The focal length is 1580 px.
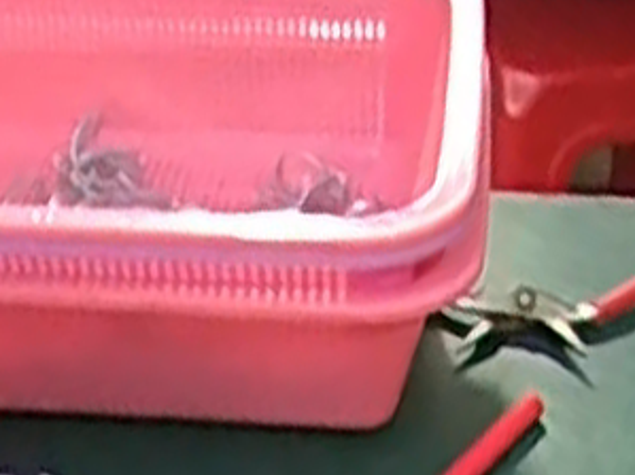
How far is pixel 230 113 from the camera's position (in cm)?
60.3

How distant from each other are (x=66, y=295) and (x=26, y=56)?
178 mm

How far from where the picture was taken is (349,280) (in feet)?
1.519

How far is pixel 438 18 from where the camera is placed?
55.3cm

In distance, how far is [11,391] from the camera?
1.681ft

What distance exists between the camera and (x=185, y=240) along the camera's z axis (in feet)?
1.499

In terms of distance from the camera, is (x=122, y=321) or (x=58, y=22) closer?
(x=122, y=321)

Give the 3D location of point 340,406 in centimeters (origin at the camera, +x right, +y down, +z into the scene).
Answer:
(0.7, 5.3, 49.6)

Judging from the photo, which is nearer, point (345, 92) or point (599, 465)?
point (599, 465)

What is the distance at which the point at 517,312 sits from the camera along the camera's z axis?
56.6 cm

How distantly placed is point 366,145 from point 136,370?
14.3 cm

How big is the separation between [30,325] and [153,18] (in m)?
0.167

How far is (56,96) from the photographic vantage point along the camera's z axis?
0.617 meters

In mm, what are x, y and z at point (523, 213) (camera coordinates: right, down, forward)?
(83, -10, 638)

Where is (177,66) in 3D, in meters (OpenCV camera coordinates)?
(-0.053, -0.065, 0.604)

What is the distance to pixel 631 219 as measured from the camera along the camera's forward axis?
2.044 ft

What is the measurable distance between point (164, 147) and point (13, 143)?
0.206ft

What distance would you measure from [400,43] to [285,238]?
0.150 meters

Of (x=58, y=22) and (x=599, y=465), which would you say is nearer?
(x=599, y=465)

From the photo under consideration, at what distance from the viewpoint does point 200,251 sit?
45.7 cm

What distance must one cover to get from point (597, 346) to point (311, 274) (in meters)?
0.142
